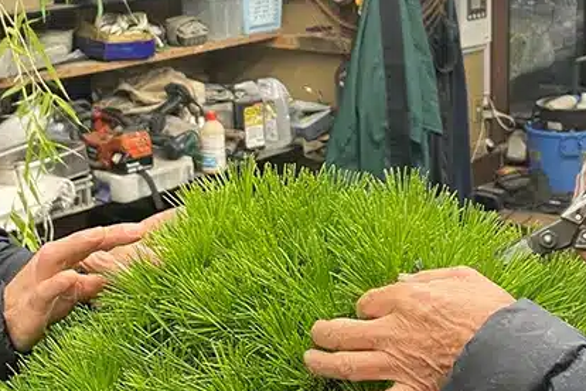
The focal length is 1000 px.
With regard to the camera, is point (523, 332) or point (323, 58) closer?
point (523, 332)

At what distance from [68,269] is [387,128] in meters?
2.69

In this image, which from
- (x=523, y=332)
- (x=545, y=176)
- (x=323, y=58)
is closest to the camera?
(x=523, y=332)

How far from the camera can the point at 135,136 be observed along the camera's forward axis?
3.40 m

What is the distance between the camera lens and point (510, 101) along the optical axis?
6.07 m

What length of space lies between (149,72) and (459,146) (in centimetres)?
136

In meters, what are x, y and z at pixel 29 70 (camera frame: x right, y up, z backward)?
(-0.41, 0.19, -1.54)

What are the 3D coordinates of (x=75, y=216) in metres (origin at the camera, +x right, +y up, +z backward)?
(-0.76, -0.07, -3.52)

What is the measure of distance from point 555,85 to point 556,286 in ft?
19.1

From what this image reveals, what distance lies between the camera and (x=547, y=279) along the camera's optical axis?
979mm

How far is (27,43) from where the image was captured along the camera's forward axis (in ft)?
4.97

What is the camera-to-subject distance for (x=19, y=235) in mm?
1701

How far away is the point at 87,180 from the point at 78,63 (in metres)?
0.42

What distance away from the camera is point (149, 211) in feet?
12.1

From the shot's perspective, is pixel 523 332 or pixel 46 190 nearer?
pixel 523 332

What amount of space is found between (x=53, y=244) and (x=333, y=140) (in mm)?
2742

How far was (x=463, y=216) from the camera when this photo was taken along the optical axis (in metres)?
1.07

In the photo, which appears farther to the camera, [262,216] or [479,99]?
[479,99]

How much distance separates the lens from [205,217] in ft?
3.42

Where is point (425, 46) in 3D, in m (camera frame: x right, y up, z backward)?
(0.50, 0.57, -3.80)

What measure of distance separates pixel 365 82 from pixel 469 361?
9.79 feet

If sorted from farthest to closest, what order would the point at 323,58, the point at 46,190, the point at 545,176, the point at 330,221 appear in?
the point at 545,176, the point at 323,58, the point at 46,190, the point at 330,221

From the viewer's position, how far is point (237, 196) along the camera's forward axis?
1.07 meters
